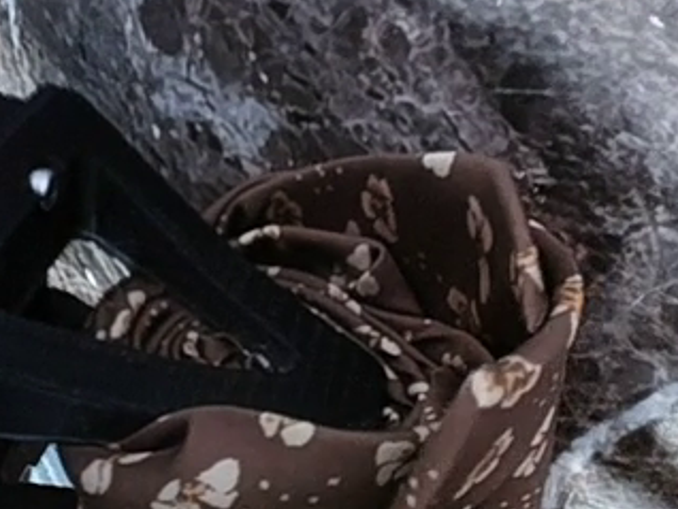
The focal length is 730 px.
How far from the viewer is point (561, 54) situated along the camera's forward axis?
9.5 cm

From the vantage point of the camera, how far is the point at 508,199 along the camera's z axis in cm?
9.7

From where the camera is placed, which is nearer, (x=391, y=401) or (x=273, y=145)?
(x=391, y=401)

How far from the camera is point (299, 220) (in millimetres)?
123

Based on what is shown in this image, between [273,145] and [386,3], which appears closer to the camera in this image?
[386,3]

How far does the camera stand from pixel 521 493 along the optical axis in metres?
0.096

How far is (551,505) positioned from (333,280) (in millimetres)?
55

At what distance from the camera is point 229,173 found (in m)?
0.149

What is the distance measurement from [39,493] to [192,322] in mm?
43

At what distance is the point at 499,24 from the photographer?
99 millimetres

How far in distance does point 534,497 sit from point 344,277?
4.6 cm

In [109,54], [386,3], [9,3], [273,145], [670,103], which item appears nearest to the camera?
[670,103]

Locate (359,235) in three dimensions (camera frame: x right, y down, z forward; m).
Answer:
(0.003, -0.003, 0.117)

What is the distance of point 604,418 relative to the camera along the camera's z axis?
107mm

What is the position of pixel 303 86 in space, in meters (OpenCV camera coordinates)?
(-0.006, -0.030, 0.128)

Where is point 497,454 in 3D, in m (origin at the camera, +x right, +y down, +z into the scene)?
(0.020, 0.025, 0.087)

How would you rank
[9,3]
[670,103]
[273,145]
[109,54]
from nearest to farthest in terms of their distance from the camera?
[670,103] → [273,145] → [109,54] → [9,3]

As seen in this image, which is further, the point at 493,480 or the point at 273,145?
the point at 273,145

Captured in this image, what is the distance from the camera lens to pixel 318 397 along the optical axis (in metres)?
0.107

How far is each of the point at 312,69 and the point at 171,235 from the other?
0.126ft

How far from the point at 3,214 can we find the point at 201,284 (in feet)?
0.108

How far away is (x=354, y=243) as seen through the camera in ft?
0.383

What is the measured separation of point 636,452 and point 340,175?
6.4 centimetres
